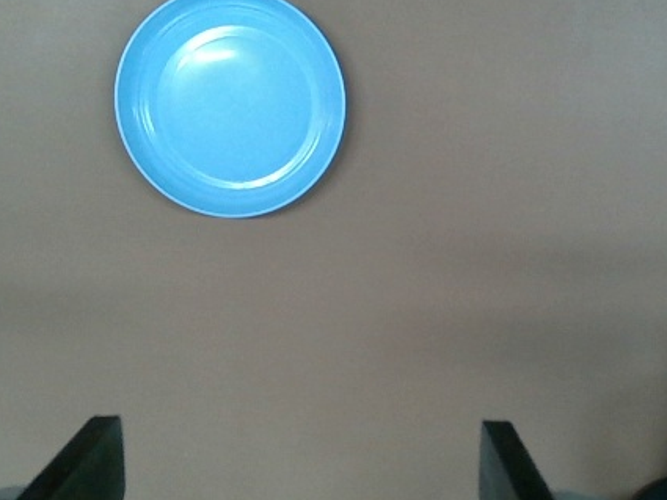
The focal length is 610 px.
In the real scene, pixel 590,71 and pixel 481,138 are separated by 12cm, point to point.
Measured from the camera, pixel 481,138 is 55cm away.
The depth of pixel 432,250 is 57cm.
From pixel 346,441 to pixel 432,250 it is 21cm.
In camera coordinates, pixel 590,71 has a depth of 53cm.
